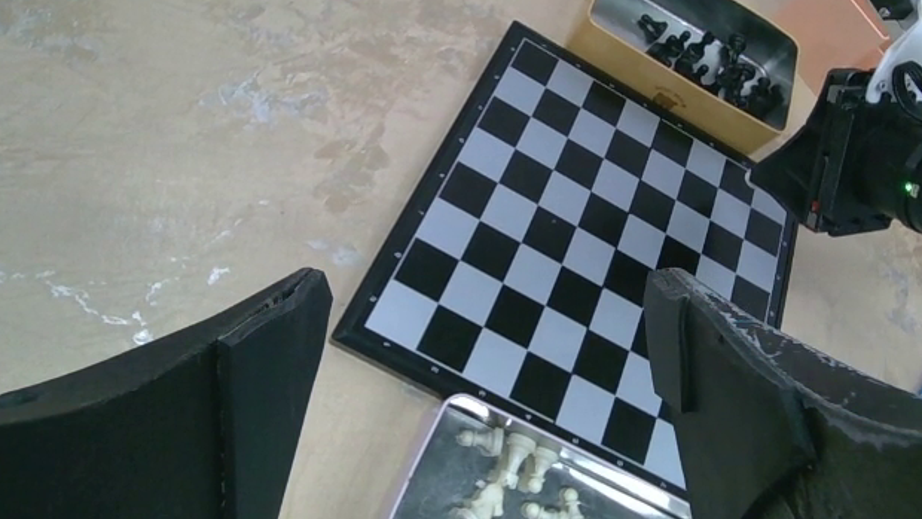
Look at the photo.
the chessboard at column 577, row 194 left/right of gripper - right
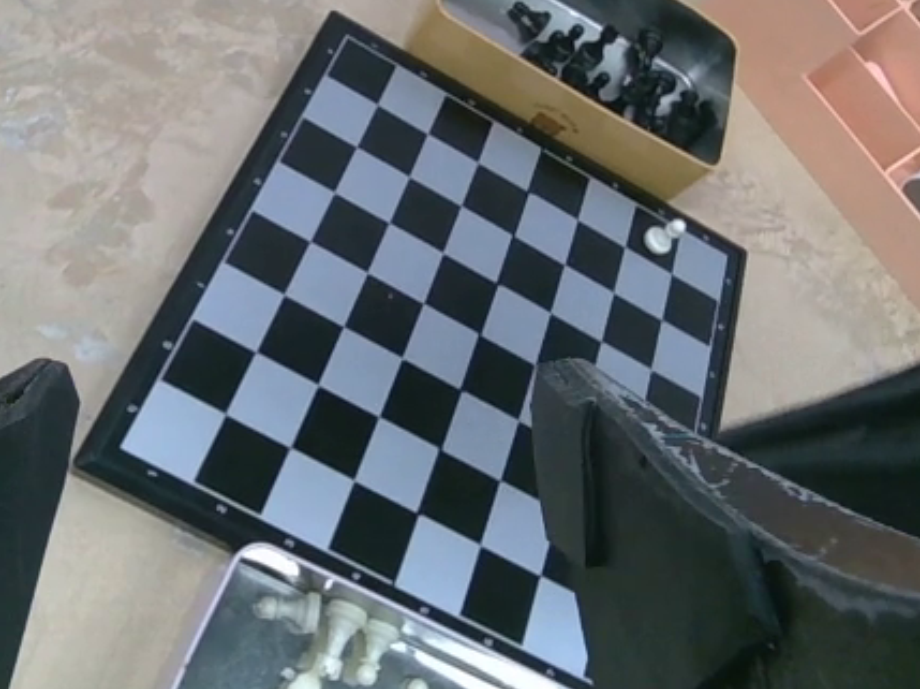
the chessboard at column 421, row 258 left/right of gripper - right
